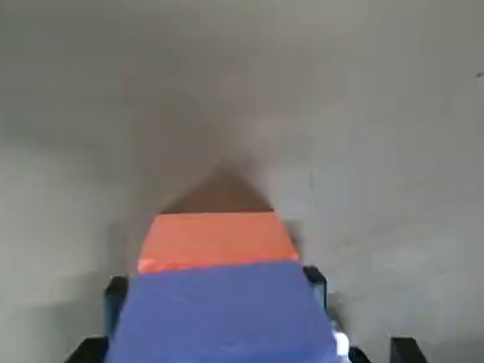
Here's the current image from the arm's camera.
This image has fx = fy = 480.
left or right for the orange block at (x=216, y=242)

Left.

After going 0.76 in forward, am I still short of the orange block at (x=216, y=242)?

Yes.

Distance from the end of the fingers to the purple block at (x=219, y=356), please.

44 mm.

